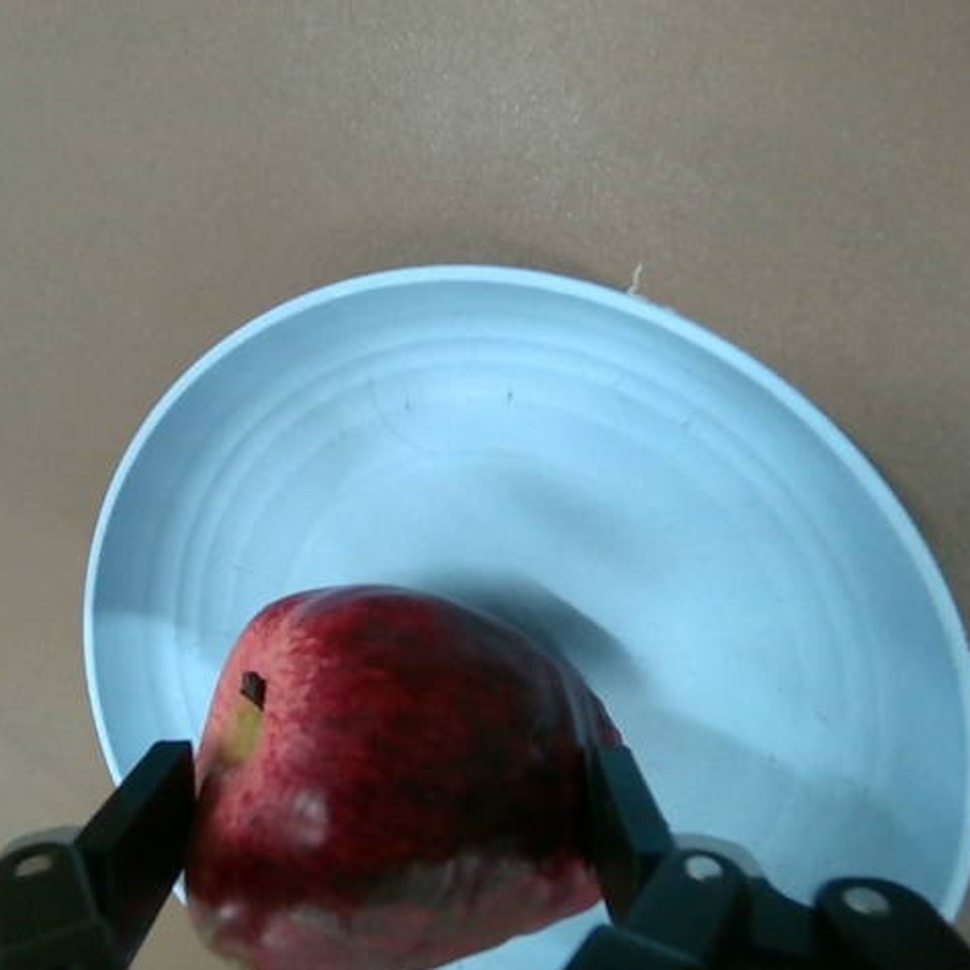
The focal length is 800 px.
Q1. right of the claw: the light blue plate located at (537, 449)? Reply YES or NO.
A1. YES.

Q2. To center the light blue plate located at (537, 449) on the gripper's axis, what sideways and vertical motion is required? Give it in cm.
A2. 3.1 to the right, 7.2 up

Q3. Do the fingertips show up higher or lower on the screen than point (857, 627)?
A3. Lower.

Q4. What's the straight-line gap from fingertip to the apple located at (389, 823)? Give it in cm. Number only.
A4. 3.7

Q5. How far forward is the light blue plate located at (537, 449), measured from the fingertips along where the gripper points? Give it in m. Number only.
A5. 0.014

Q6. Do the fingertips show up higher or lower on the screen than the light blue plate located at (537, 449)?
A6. Lower.

